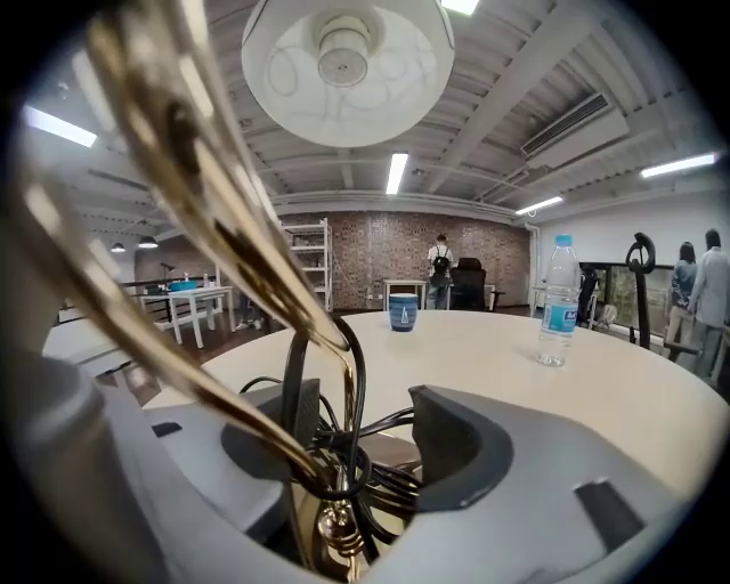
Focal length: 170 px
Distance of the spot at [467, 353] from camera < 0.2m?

no

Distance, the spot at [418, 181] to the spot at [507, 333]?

roughly 4.10m

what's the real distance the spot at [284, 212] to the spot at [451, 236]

roughly 4.23m

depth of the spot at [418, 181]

roughly 3.39m

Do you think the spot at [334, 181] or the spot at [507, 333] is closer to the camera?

the spot at [507, 333]

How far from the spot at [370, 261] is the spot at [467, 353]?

roughly 3.85m

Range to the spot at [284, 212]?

roughly 3.78m

